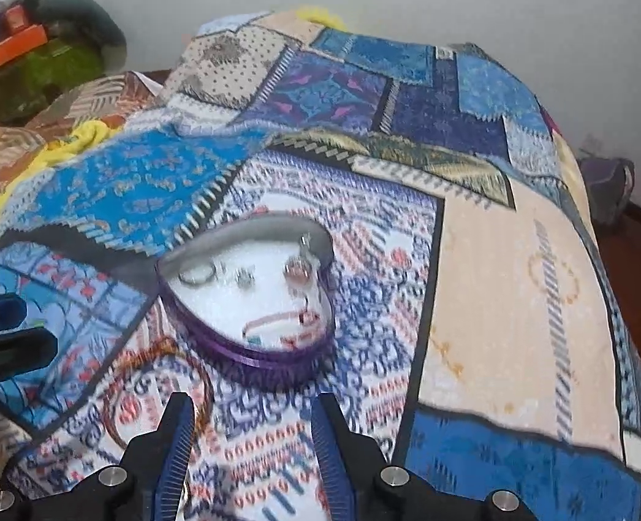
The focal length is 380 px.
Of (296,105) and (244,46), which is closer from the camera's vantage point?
(296,105)

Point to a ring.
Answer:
(197, 276)

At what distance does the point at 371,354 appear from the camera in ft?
0.654

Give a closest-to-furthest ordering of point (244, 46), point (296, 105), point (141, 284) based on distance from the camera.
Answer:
1. point (141, 284)
2. point (296, 105)
3. point (244, 46)

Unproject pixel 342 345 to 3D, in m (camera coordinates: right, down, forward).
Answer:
(0.013, 0.046, 0.203)

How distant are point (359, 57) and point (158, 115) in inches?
16.70

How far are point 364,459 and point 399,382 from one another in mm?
111

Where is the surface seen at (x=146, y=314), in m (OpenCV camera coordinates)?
(-0.109, 0.033, 0.219)

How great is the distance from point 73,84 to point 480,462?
1.857 m

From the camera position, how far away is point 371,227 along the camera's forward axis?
282mm

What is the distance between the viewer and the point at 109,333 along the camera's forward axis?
0.203 meters

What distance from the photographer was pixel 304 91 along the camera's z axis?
58.3cm

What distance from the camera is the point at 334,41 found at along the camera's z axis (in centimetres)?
72.8

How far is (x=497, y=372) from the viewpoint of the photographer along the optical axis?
20.3 centimetres

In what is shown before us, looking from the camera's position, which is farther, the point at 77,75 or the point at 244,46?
the point at 77,75

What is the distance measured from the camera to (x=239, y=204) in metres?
0.288

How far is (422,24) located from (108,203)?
138.6cm

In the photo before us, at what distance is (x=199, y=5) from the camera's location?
4.192 feet

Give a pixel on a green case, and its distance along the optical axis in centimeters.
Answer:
(40, 66), 109.9 centimeters
